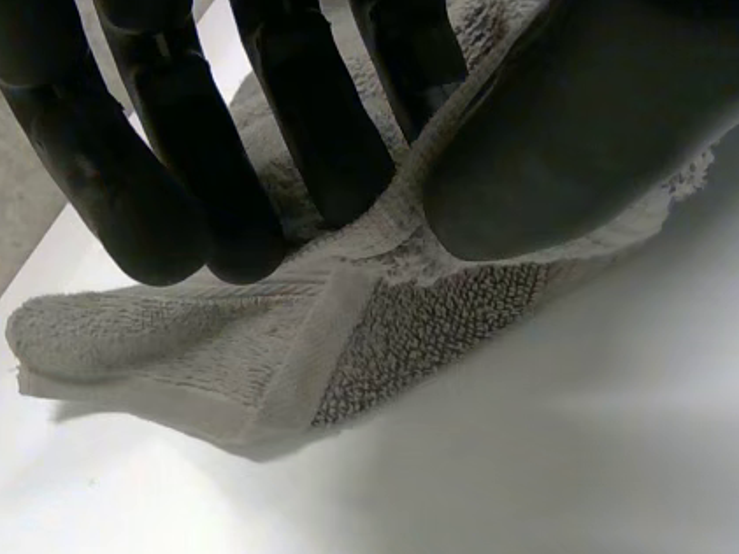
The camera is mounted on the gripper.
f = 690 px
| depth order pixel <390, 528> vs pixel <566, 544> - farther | Pixel <390, 528> |
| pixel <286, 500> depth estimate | 8.4 inches |
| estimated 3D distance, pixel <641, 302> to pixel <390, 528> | 3.5 inches |
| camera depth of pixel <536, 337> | 7.5 inches |
